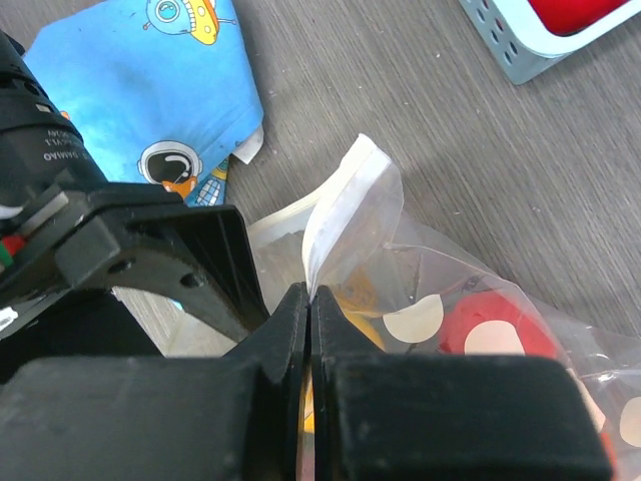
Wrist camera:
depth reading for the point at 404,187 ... 0.265 metres
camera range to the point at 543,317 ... 0.250 metres
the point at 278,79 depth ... 0.278 metres
